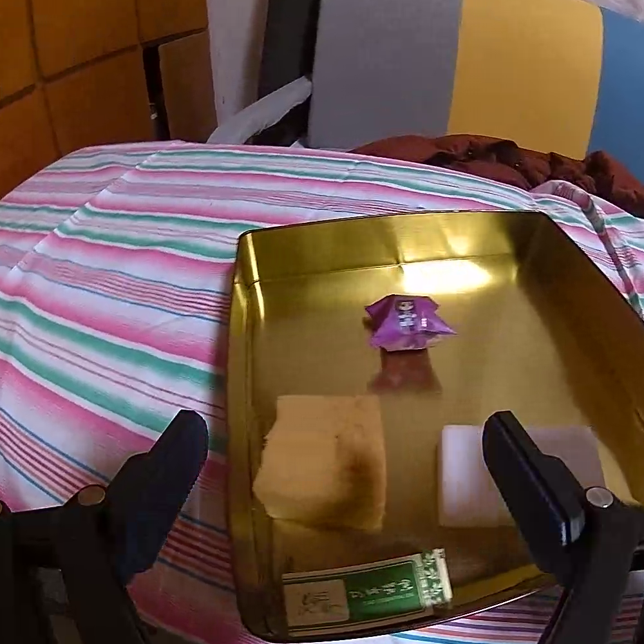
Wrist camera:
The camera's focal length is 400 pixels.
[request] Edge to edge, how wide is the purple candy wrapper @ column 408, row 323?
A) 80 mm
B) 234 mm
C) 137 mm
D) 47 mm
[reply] D
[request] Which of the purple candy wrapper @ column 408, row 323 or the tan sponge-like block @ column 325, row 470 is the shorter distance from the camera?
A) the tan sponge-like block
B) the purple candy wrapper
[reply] A
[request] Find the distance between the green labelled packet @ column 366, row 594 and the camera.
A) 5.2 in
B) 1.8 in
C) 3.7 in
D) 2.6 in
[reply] A
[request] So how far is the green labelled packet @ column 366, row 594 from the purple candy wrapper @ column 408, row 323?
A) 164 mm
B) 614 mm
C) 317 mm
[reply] A
